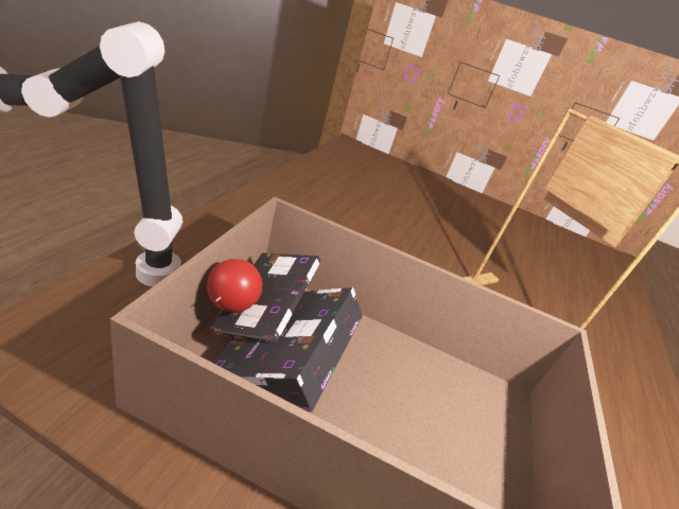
The box at pixel <298, 348> is less than 0.3 meters from camera, true? Return a boolean.
False

what's the real distance the box at pixel <298, 348> to the book at pixel <273, 298>
Give it in metres. Leave out the unit.
0.114

Checking: how far is pixel <553, 301> from pixel <432, 177>? Give it in metres. Leave out the unit.
0.667

What is the true 3D distance from pixel <494, 16> to pixel <477, 304>? Give it in metres. Leave out the unit.
1.037

